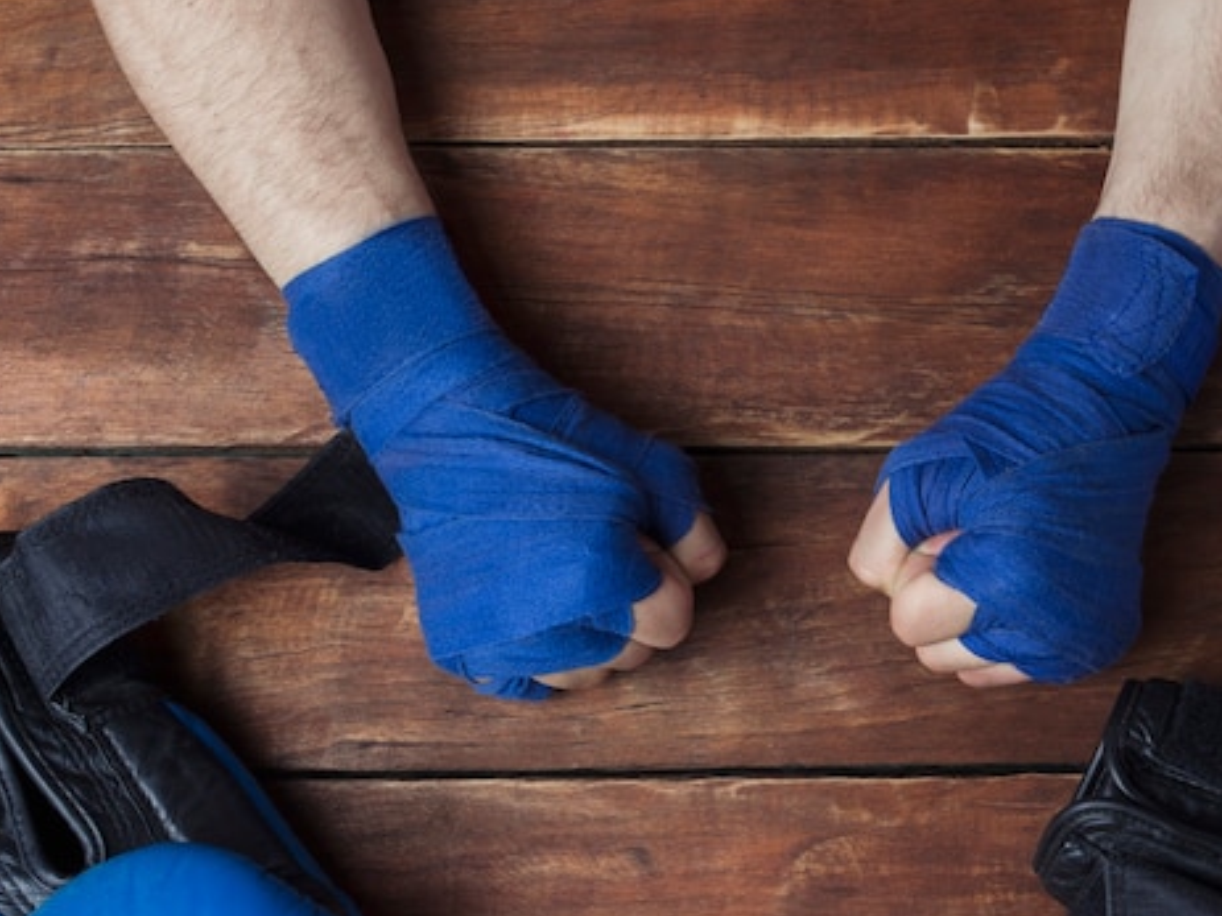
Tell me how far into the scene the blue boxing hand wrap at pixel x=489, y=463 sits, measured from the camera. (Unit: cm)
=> 83.7
